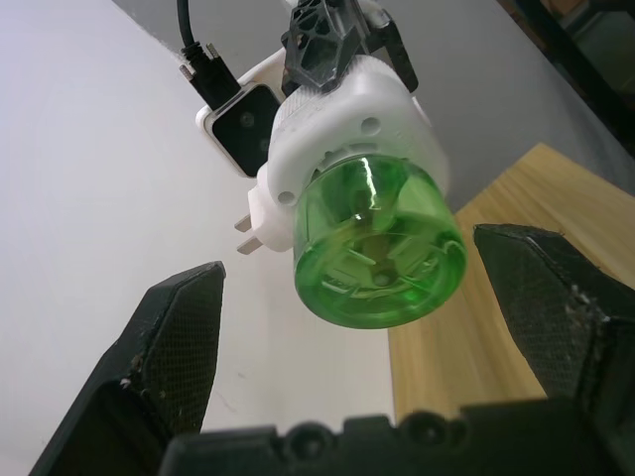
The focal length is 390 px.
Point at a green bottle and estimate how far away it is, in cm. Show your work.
Location: (380, 257)
Opposite edges: (380, 156), (380, 327)
Size in pixels = 327 - 156 = 171 px
Physical size ≈ 4.9 cm
Depth = focal length · physical size / size in pixels = 390 · 4.9 / 171 = 11.2 cm
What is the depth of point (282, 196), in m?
0.131
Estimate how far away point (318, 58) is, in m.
0.134
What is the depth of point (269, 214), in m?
0.138
